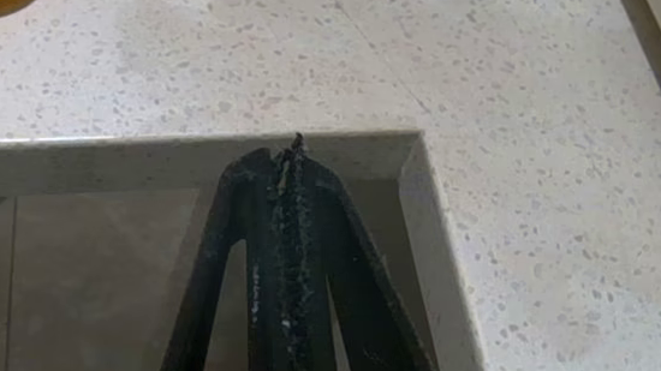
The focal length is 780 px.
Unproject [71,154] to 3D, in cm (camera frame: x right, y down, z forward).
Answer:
(-10.2, -1.2, 28.9)

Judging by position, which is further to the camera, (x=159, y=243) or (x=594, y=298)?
(x=159, y=243)

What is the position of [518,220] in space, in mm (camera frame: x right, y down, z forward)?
(68, 13, 302)

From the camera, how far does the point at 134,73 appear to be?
299 mm

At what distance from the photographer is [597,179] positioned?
31.8 centimetres

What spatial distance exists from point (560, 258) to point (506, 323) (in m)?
0.04

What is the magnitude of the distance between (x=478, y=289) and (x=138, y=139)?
137 mm

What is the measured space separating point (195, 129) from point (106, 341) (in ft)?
3.36

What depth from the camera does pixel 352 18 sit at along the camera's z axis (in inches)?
13.15

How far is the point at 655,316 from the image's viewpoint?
0.957 ft

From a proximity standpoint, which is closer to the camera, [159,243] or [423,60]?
[423,60]

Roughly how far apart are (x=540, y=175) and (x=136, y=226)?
1.12 metres

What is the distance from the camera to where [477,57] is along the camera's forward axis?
0.34 metres

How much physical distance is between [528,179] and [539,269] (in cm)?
3.8

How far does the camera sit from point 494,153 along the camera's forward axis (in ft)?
1.03

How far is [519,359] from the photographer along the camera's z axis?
0.27 meters

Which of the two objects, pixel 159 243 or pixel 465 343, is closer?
pixel 465 343

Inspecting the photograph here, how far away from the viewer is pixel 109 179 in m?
0.31

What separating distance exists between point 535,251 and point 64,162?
182 mm

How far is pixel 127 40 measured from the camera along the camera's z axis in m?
0.31

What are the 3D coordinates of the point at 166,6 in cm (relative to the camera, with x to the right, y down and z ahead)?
(-6.9, -7.5, 31.8)
